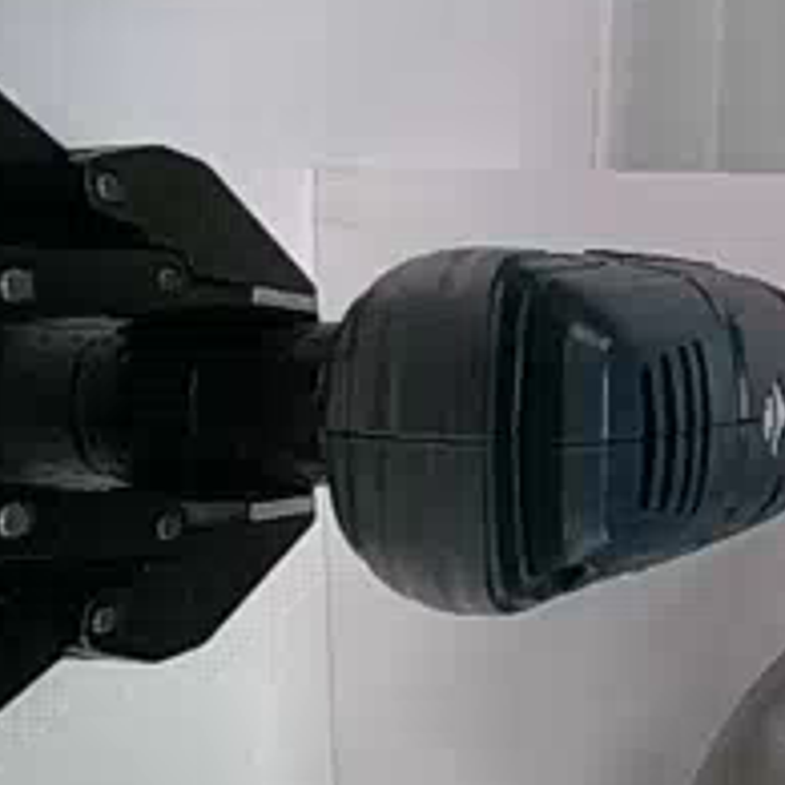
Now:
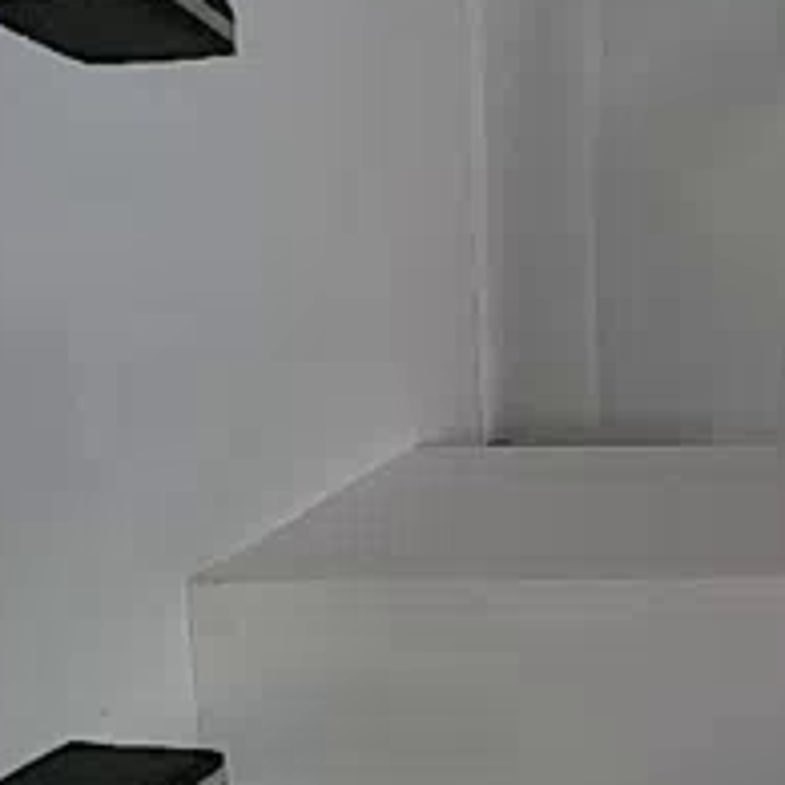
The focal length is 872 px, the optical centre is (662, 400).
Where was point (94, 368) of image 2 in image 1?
out of view
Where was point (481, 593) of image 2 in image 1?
[625, 185]
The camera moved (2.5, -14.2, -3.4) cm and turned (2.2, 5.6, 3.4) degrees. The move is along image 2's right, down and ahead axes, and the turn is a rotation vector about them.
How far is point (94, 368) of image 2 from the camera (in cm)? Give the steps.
Same point in image 1: out of view, so can't triangulate
Depth ≈ 30.3 cm
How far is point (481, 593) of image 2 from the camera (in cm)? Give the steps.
Same point in image 1: (625, 185)
Lens distortion: small
With the camera's turn undone = (625, 185) rotated by (-2.2, -5.6, -3.4) degrees = (528, 223)
Shift in y = 223 - 593 = -370 px
Pixels from centre = 223 - 400 = -177 px
Depth = (focal length * move down - pixels from centre * move ahead) / shift = (872 * (-14.2) - (-177) * (-3.4)) / (-370) = (-12382.4 - 601.8) / (-370) = -12984.2 / (-370) = 35.1 cm
